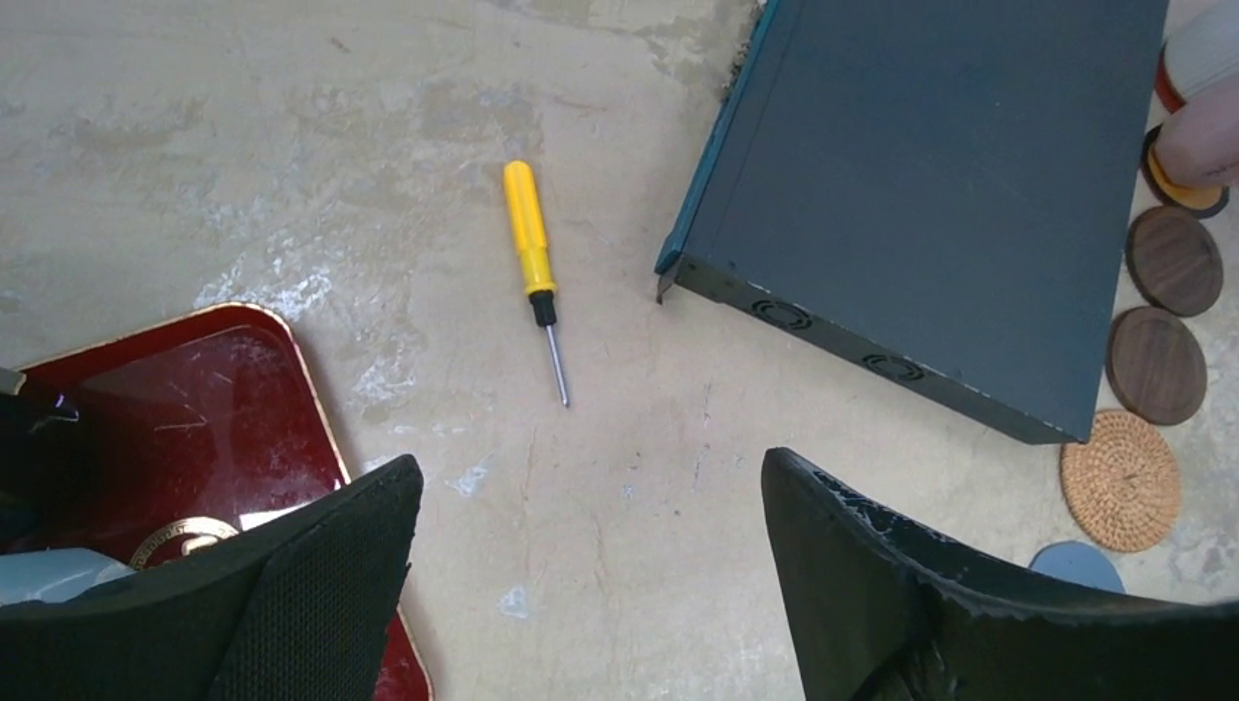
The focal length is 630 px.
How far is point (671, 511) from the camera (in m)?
0.365
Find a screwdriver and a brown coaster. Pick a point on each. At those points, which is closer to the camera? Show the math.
Screwdriver: pixel (517, 174), depth ≈ 36.5 cm
Brown coaster: pixel (1116, 470), depth ≈ 43.8 cm
Comparison: 36.5 < 43.8
Answer: screwdriver
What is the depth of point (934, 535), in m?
0.094
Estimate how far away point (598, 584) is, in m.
0.349
